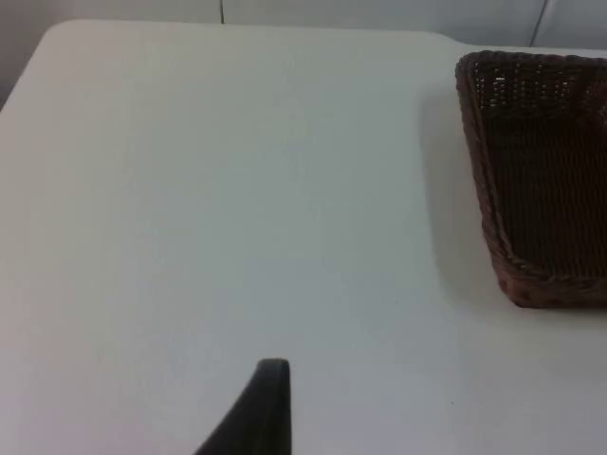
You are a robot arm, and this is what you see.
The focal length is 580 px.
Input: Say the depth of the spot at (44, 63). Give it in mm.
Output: 681 mm.
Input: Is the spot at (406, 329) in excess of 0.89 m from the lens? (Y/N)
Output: N.
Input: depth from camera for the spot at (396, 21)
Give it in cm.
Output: 75.2 cm.
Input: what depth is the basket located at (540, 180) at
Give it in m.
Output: 0.552 m.
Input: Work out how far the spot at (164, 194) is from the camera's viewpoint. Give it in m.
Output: 0.544 m.
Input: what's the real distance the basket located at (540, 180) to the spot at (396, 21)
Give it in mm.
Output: 318 mm.
